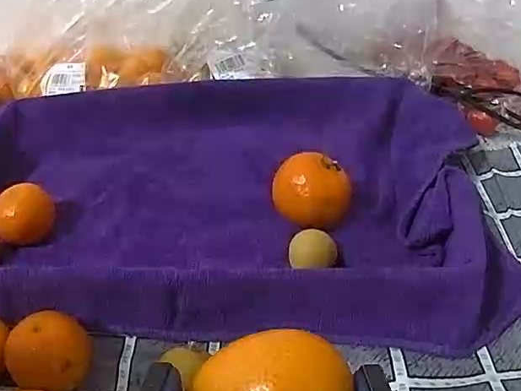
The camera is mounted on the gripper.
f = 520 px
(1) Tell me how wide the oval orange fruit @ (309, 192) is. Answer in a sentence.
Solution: The width across the oval orange fruit @ (309, 192) works out to 4.5 cm.
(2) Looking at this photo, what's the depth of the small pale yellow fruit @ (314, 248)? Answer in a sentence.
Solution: Seen from the camera, the small pale yellow fruit @ (314, 248) lies at a depth of 25.9 cm.
